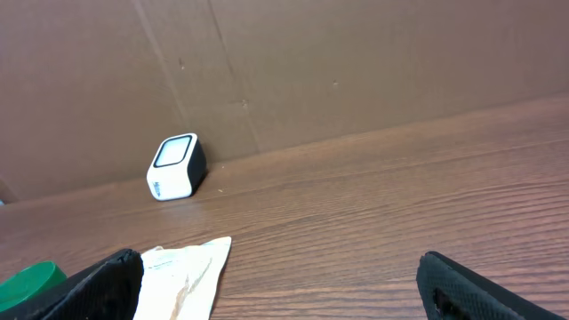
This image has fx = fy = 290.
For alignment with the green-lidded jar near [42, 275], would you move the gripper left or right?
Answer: left
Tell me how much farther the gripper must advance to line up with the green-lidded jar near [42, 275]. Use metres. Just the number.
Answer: 0.150
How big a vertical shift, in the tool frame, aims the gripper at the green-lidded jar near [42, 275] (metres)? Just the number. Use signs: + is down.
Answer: +0.166
